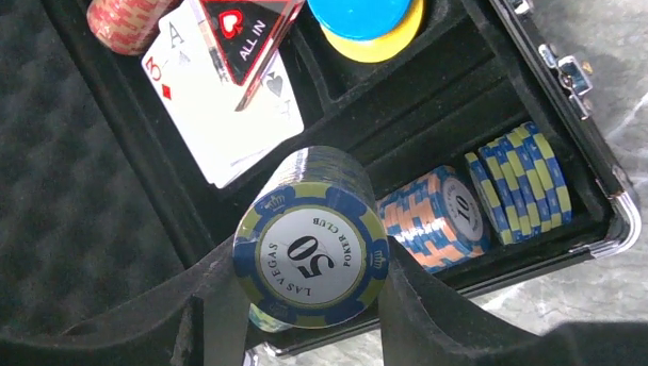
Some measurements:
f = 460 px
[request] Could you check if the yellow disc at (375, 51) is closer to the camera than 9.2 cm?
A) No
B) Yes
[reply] A
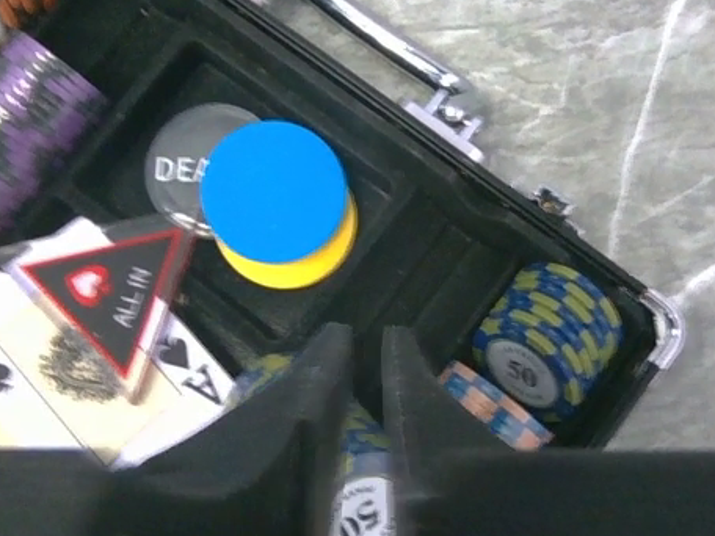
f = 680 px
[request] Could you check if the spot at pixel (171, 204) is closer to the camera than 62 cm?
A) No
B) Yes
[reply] B
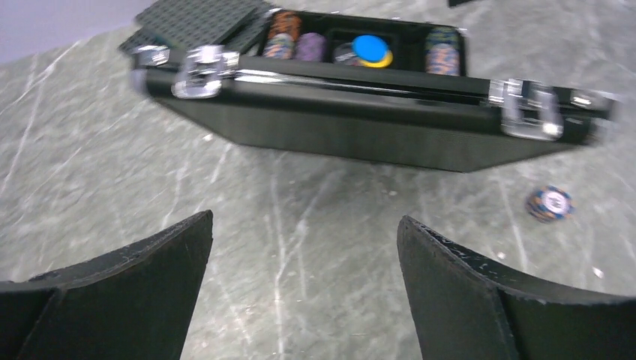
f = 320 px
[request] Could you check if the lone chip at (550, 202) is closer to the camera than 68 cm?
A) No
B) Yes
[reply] B
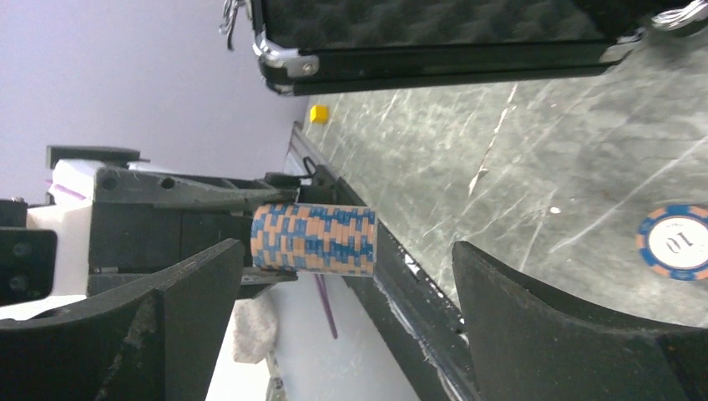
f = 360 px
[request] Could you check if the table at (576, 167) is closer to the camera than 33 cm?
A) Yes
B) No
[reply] A
